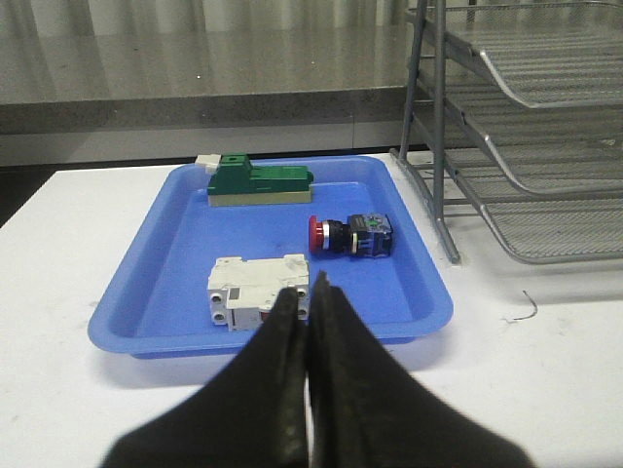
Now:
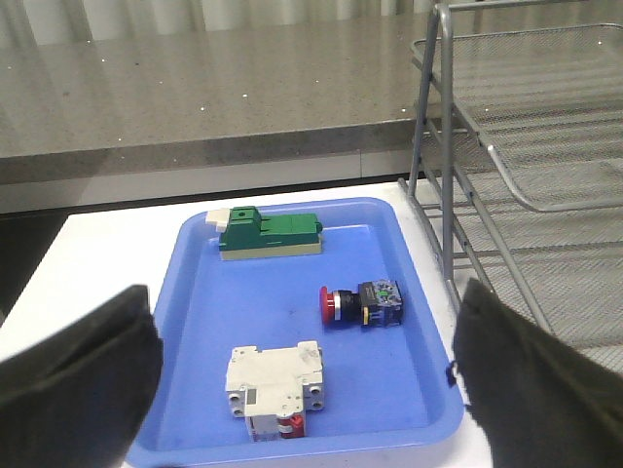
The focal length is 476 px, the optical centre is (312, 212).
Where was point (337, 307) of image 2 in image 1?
[326, 235]
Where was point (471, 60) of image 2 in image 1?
[466, 29]
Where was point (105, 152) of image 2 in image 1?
[98, 104]
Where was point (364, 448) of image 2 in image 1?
hidden
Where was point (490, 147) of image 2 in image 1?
[483, 53]
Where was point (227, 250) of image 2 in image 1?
[215, 194]
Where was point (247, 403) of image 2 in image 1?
[230, 298]
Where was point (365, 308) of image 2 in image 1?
[354, 234]
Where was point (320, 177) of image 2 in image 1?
[312, 145]
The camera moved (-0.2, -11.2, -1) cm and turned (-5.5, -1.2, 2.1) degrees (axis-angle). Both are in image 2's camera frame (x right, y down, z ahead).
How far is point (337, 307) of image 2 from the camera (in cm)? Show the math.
Match in image 1: (326, 235)
Lens distortion: small
With the camera's turn undone = (326, 235) rotated by (5.5, 1.2, -2.1) degrees = (336, 189)
Shift in y = 189 - 307 = -118 px
Pixels from centre = 189 - 212 = -23 px
Depth = (focal length · move down - pixels from centre · move ahead) / shift = (476 · (-11.2) - (-23) · (-1)) / (-118) = (-5331.2 - 23) / (-118) = -5354.2 / (-118) = 45.4 cm
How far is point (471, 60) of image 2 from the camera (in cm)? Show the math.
Match in image 1: (466, 29)
Lens distortion: small
With the camera's turn undone = (466, 29) rotated by (5.5, 1.2, -2.1) degrees = (476, -33)
Shift in y = -33 - 60 = -93 px
Pixels from centre = -33 - 212 = -245 px
Depth = (focal length · move down - pixels from centre · move ahead) / shift = (476 · (-11.2) - (-245) · (-1)) / (-93) = (-5331.2 - 245) / (-93) = -5576.2 / (-93) = 60.0 cm
